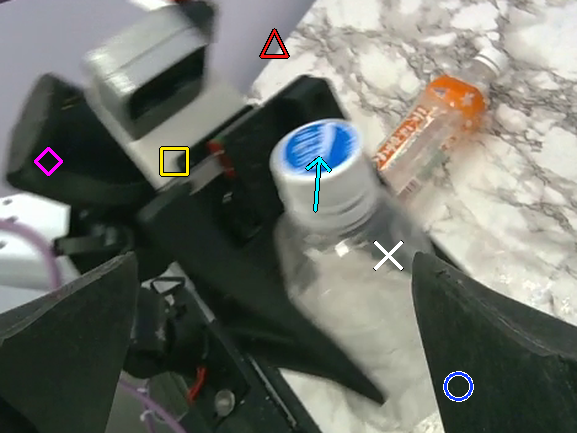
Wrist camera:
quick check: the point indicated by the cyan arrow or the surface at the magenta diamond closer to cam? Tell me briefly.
The point indicated by the cyan arrow is nearer.

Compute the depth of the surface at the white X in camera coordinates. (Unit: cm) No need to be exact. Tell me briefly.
I'd say 17 cm.

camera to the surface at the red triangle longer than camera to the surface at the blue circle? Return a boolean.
true

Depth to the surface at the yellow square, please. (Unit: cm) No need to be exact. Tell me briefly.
I'd estimate 21 cm.

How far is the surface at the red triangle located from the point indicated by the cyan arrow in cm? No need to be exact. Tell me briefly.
I get 68 cm.

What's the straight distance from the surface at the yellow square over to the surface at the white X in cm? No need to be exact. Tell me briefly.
It's about 10 cm.

